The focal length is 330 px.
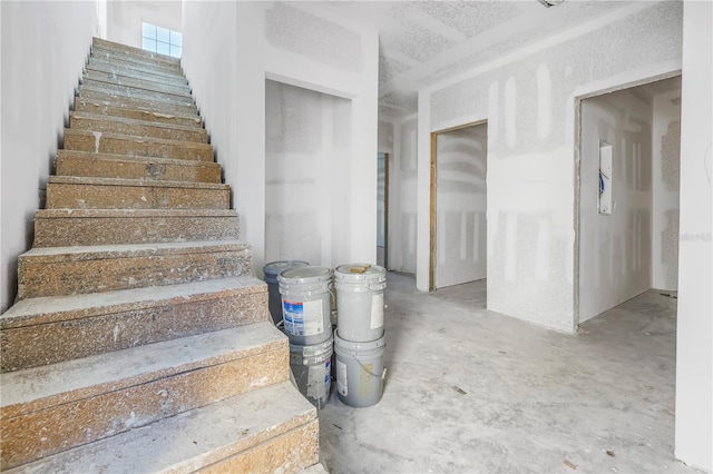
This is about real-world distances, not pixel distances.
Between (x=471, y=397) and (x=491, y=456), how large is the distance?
46cm

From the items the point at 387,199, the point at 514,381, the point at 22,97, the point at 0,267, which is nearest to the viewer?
the point at 0,267

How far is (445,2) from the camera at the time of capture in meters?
2.57

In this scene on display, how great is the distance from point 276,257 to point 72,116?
1.83m

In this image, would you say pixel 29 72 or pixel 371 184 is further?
pixel 371 184

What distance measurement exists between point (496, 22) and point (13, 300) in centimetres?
367

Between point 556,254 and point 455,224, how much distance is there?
1.86 metres

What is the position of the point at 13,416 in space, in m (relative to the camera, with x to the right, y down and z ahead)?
(-1.00, 0.52, 0.95)

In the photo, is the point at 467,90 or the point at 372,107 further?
the point at 467,90

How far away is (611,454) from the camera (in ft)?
4.99

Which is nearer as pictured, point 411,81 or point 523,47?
point 523,47

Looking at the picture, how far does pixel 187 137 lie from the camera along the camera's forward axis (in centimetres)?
286

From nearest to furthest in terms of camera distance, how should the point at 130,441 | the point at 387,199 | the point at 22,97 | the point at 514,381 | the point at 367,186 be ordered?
1. the point at 130,441
2. the point at 22,97
3. the point at 514,381
4. the point at 367,186
5. the point at 387,199

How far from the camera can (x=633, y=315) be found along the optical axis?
3.49 meters

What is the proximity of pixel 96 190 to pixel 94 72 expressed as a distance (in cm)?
219

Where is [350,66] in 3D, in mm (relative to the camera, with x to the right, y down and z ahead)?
(-53, -1466, 2811)

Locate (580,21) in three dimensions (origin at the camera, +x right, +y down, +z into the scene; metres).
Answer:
(1.90, -1.82, 2.77)

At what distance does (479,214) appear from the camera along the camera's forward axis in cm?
520

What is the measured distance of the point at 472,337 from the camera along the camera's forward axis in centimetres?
289

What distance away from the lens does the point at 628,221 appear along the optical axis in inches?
159

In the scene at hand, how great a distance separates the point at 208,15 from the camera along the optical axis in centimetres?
304

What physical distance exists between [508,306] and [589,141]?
182 centimetres

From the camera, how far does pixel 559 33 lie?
295 cm
